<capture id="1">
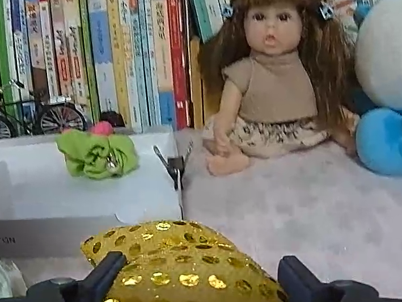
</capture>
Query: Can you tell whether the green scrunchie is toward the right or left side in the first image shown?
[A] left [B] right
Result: A
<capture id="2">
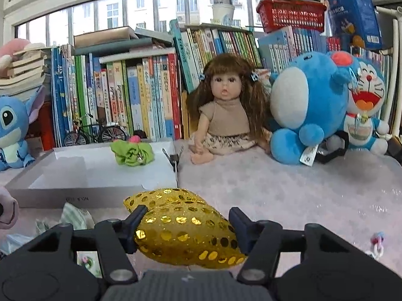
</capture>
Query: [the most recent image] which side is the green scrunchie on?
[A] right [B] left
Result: B
